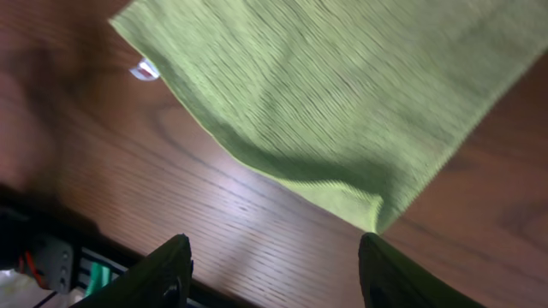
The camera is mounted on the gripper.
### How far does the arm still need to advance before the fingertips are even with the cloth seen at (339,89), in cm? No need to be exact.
It's 16 cm.

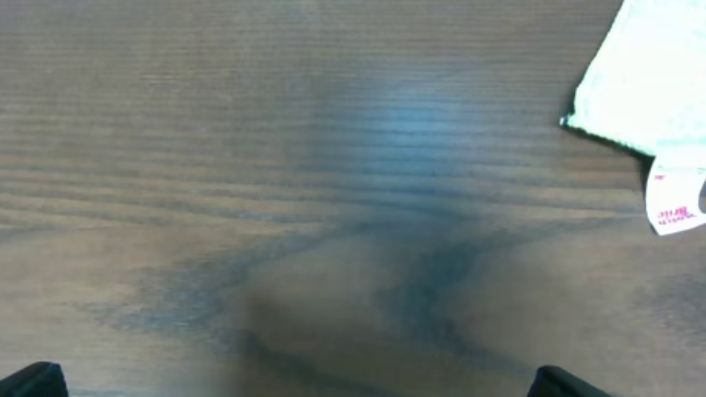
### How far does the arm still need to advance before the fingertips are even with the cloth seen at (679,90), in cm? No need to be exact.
It's 16 cm.

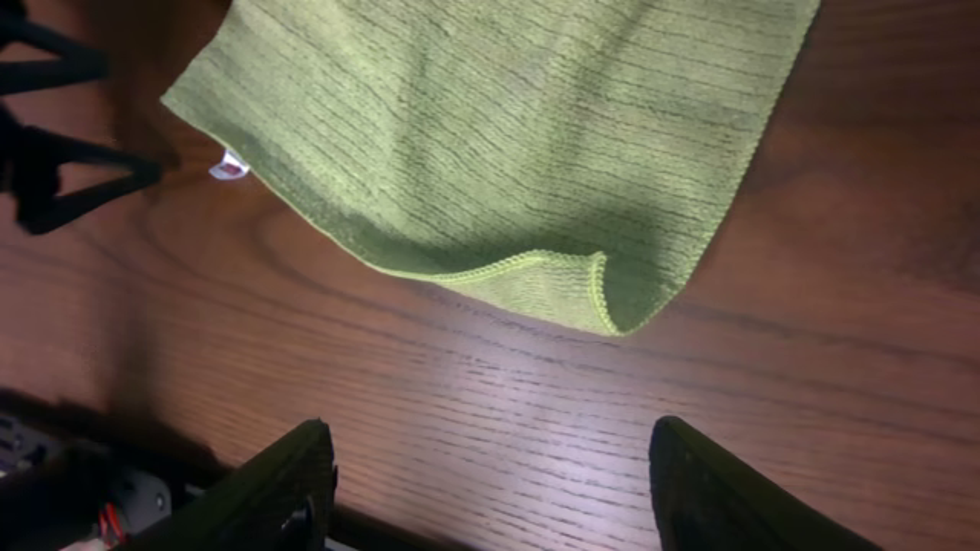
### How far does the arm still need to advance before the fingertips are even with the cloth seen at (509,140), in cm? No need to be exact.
It's 16 cm.

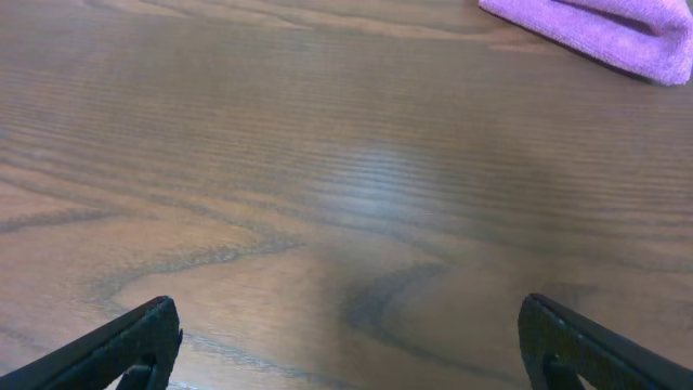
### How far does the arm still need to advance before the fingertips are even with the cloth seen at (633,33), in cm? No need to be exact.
It's 19 cm.

